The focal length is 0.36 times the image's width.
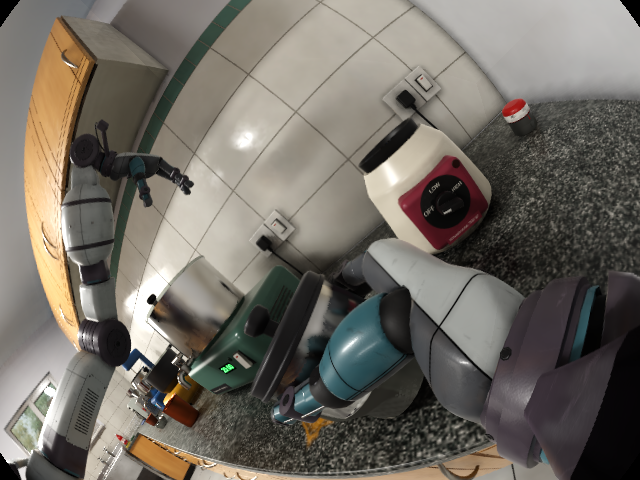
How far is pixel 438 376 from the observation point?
0.204 feet

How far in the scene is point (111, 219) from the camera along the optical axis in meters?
0.37

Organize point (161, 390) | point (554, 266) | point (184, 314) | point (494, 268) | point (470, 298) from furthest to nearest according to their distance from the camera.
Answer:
point (161, 390) → point (184, 314) → point (494, 268) → point (554, 266) → point (470, 298)

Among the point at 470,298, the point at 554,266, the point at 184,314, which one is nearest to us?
the point at 470,298

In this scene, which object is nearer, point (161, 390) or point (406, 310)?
point (406, 310)

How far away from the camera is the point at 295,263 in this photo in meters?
0.73

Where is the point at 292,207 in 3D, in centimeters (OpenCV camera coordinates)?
(-7.9, -9.3, 65.8)

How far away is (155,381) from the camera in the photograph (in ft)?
2.34

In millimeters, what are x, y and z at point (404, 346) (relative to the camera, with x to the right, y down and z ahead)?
(35, 44, 84)

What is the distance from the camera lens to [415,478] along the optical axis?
24.5cm

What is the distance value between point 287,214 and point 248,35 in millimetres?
566

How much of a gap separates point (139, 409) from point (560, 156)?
3.13 m

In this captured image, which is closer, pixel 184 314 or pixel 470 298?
pixel 470 298

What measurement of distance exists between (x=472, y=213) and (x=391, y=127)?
1.228 ft

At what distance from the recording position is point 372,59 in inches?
17.97

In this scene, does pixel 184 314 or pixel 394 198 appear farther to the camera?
pixel 184 314

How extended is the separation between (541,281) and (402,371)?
158 mm

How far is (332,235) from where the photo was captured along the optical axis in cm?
67.4

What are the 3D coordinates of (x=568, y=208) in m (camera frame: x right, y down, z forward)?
(0.277, -0.035, 0.149)

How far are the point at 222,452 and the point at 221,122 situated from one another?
84.2 cm

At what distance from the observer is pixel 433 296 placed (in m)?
0.08

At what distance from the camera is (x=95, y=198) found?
1.042 ft

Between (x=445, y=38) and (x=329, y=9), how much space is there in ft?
1.06
